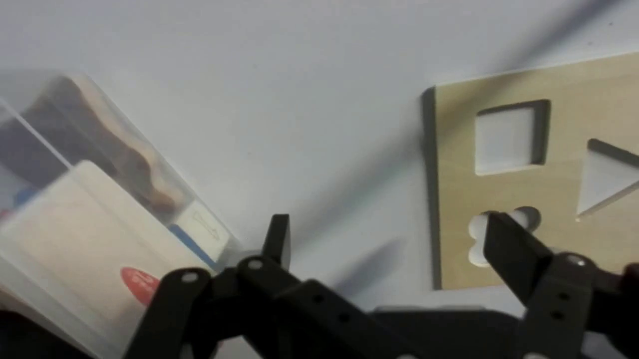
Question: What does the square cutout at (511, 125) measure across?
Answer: about 35 mm

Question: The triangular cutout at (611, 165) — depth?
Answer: about 188 mm

